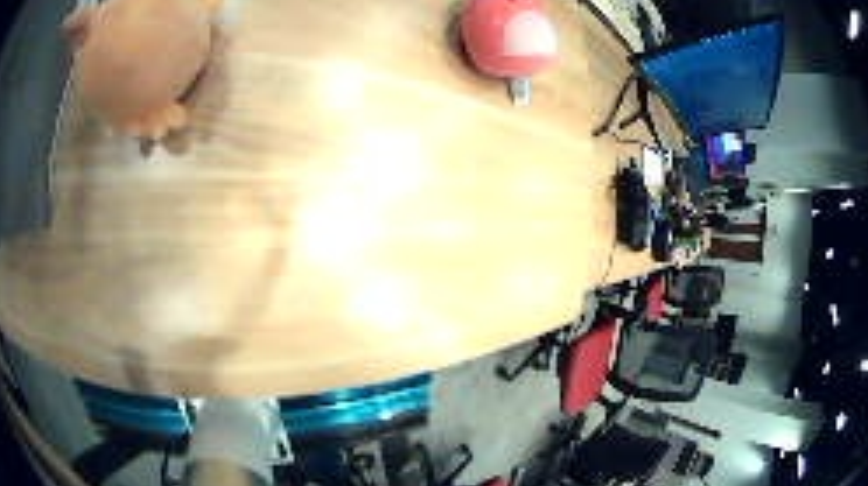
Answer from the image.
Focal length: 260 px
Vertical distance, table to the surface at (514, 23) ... 8.0 cm.
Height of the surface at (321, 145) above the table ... 0.0 cm.
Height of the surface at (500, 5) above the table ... 7.5 cm.
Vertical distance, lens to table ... 24.5 cm.
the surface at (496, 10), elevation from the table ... 7.1 cm.
